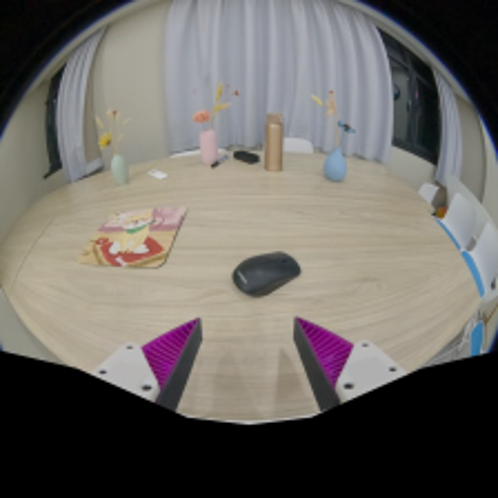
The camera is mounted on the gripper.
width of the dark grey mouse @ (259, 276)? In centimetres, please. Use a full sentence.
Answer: Measured across, the dark grey mouse @ (259, 276) comes to 5.7 cm.
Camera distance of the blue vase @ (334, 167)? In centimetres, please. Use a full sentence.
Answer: The blue vase @ (334, 167) has a depth from the camera of 56.9 cm.
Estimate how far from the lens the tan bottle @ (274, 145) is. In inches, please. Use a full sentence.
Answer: The tan bottle @ (274, 145) appears at a camera distance of 23.5 in.
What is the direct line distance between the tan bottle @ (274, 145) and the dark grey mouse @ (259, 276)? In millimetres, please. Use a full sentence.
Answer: The estimated distance from the dark grey mouse @ (259, 276) to the tan bottle @ (274, 145) is 512 mm.
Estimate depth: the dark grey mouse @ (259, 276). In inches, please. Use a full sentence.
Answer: The dark grey mouse @ (259, 276) is at a depth of 10.9 in.
